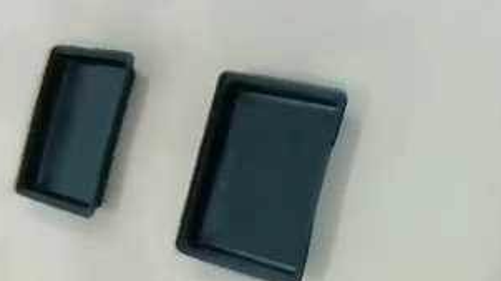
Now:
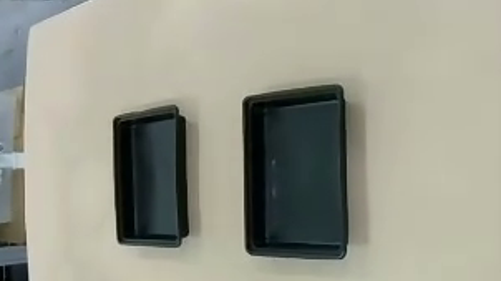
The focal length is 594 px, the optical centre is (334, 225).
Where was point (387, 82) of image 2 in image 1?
[397, 106]
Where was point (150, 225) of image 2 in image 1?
[57, 181]
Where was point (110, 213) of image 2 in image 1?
[14, 153]
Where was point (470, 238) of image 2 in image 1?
out of view
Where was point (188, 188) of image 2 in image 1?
[118, 153]
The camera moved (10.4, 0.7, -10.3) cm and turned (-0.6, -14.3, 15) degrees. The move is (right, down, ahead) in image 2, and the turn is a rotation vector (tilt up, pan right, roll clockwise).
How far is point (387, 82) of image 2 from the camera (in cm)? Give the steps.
Match in image 1: (397, 106)
Lens distortion: small
With the camera's turn undone = (397, 106) rotated by (0.6, 14.3, -15) degrees = (516, 60)
Disparity in x = 516 − 387 = 129 px
Pixels from centre = 516 − 334 = 182 px
Depth = (focal length × move right − pixels from centre × move ahead) ÷ disparity = (594 × 10.4 − 182 × (-10.3)) ÷ 129 = (6177.6 − (-1874.6)) ÷ 129 = 8052.2 ÷ 129 = 62.4 cm
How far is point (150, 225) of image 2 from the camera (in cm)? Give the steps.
Match in image 1: (57, 181)
Lens distortion: too large to triangulate
Estimated depth ≈ 84.3 cm
